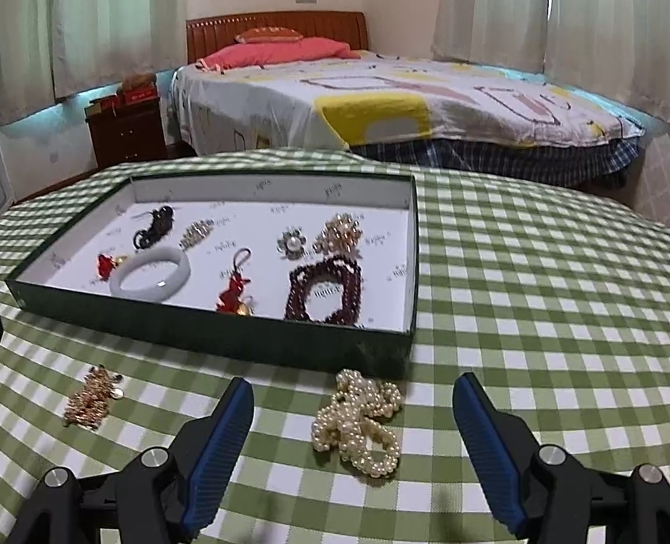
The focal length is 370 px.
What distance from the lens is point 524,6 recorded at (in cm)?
124.4

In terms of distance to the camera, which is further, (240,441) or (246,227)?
(246,227)

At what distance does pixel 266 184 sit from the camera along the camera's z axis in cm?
36.6

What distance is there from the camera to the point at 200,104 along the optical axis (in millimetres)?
1285

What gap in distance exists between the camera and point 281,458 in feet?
0.501

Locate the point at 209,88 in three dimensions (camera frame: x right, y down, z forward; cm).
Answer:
(-46.4, -67.7, 117.7)

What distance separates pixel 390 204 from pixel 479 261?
0.109 m

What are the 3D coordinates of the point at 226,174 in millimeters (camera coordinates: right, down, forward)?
(-115, -104, 368)

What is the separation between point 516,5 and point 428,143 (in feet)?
4.732

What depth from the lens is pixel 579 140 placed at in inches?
34.80

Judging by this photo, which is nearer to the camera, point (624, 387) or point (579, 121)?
point (624, 387)

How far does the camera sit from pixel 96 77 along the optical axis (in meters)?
1.715

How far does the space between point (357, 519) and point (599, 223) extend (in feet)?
1.340

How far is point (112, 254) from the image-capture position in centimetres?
30.5

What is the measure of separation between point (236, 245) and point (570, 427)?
10.95 inches

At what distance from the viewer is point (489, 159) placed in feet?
2.438

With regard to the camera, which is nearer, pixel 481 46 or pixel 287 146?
pixel 287 146
